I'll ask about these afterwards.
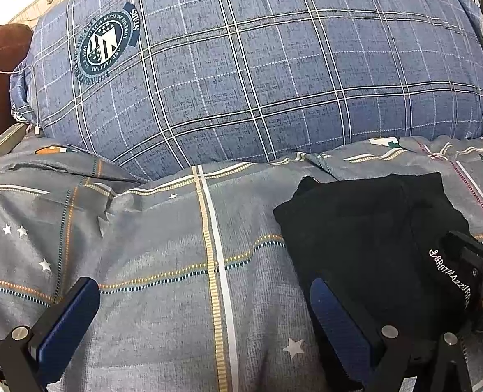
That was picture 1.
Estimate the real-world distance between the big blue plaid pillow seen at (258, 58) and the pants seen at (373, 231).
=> About 33.3 cm
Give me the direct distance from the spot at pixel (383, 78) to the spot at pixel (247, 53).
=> About 26.1 cm
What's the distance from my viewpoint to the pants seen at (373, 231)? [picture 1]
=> About 19.0 cm
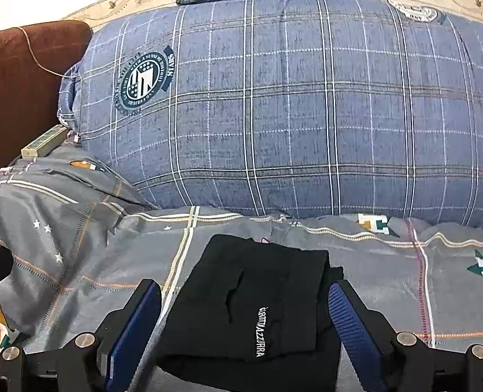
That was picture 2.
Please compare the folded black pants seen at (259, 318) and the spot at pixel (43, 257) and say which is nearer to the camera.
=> The folded black pants seen at (259, 318)
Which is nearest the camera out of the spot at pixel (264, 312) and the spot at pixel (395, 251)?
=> The spot at pixel (264, 312)
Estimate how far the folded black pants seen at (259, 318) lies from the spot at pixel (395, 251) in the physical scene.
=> About 26.4 cm
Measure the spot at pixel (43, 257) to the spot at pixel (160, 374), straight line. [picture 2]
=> About 28.9 cm
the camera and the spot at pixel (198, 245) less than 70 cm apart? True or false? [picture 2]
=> True
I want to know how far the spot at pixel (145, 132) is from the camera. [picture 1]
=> About 41.1 cm
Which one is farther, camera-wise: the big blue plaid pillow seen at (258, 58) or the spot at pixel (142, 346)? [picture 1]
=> The big blue plaid pillow seen at (258, 58)
